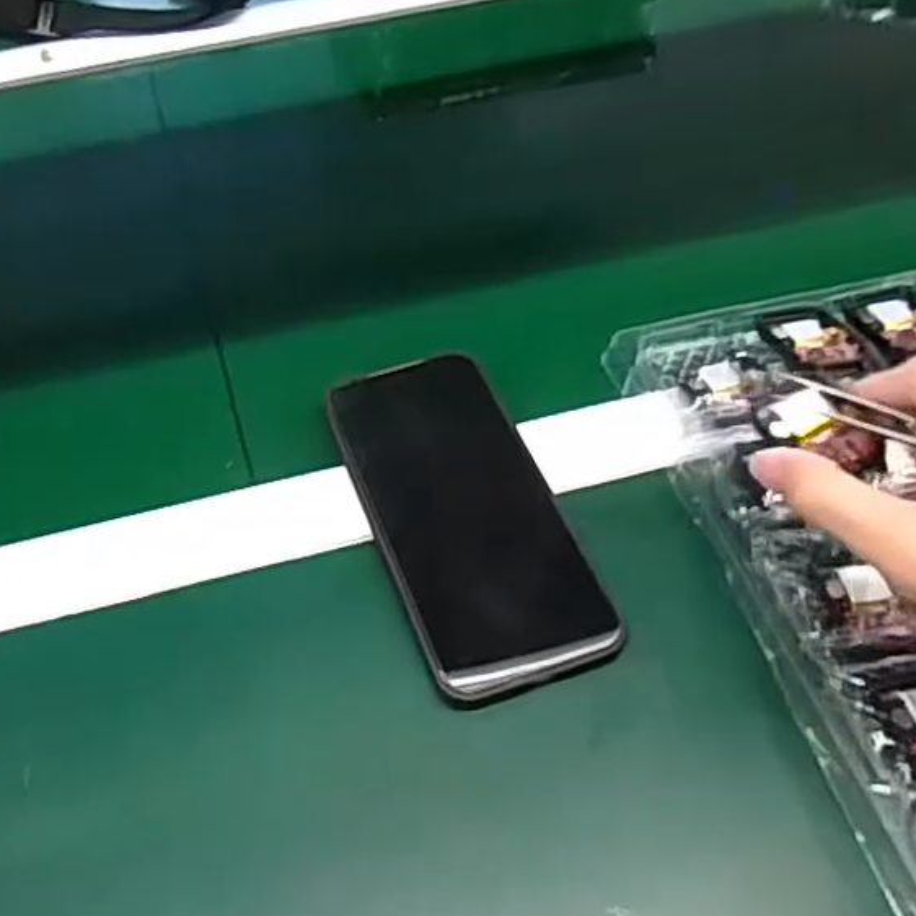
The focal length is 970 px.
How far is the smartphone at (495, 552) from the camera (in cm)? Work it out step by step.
Edges: (406, 364), (540, 684)
Physical span across the view ≈ 14.9 cm
Span in the image = √((540 − 406)² + (684 − 364)²) = 347 px
Distance from the camera = focal length × physical span ÷ span in the image = 970 × 14.9 ÷ 347 = 41.7 cm
